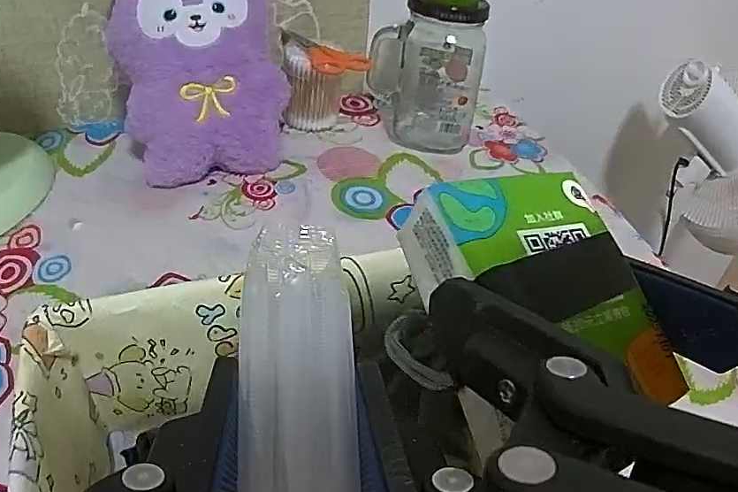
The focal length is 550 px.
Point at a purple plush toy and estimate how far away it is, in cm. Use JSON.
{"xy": [187, 29], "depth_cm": 40.2}
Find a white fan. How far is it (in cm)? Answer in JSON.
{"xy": [727, 121], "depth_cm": 51.5}
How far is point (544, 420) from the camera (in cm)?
7.3
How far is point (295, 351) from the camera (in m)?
0.11
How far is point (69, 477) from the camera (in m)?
0.18
